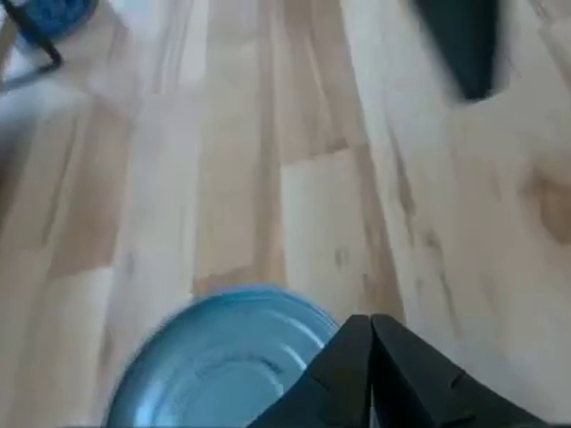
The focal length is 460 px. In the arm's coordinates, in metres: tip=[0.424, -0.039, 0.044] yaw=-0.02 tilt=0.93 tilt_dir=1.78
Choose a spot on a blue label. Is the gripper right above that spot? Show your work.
Blue label: at (223, 359)
Where the gripper would land: (409, 395)
Gap right in the picture ≈ -0.048 m
Gap up in the picture ≈ 0.005 m
Picture right, in the arm's axes = (cos(yaw), sin(yaw)) = (cos(-0.02), sin(-0.02)) = (1.000, -0.020)
Picture up, in the arm's axes = (-sin(yaw), cos(yaw)) = (0.020, 1.000)
Move = gap right × picture right + gap up × picture up = -0.048 × (1.000, -0.020) + 0.005 × (0.020, 1.000) = (-0.048, 0.006) m
New position = tip + move = (0.424, -0.039) + (-0.048, 0.006) = (0.376, -0.033) m
Distance to move = √((-0.048)² + 0.006²) = 0.048 m
Lined up (within 0.02 m)? 0.048 ≥ 0.02, so no
